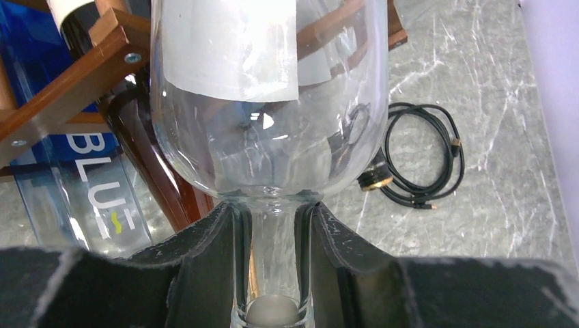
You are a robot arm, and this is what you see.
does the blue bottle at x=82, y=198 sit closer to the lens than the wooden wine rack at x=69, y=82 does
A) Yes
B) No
B)
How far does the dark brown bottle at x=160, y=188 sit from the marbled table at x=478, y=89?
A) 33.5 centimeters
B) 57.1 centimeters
B)
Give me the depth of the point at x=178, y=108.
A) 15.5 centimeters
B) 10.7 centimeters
B)
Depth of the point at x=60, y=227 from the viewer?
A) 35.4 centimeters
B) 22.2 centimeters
B)
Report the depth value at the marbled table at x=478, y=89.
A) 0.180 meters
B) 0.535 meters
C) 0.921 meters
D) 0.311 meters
B)
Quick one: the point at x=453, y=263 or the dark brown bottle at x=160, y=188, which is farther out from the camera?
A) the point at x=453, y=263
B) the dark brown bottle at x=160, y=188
B)
